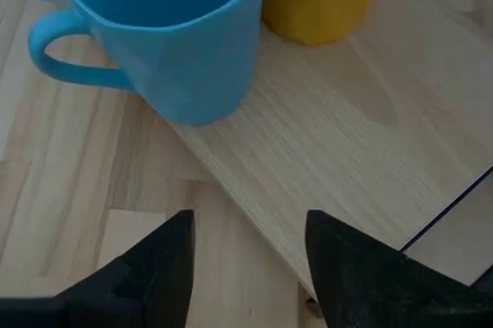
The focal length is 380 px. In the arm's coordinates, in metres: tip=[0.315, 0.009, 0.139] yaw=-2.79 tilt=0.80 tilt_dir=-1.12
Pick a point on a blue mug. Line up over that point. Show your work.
Blue mug: at (166, 5)
Going straight down, the gripper lands at: (262, 290)
Gap right in the picture ≈ -0.048 m
Gap up in the picture ≈ 0.151 m
Picture right, in the arm's axes = (cos(yaw), sin(yaw)) = (cos(-2.79), sin(-2.79)) = (-0.939, -0.344)
Picture up, in the arm's axes = (-sin(yaw), cos(yaw)) = (0.344, -0.939)
Move = gap right · picture right + gap up · picture up = -0.048 · (-0.939, -0.344) + 0.151 · (0.344, -0.939) = (0.097, -0.125) m
Target = tip + move = (0.315, 0.009) + (0.097, -0.125) = (0.412, -0.116) m
Distance to move = √(0.097² + (-0.125)²) = 0.158 m
Lined up before moving (within 0.02 m)? 0.158 ≥ 0.02, so no
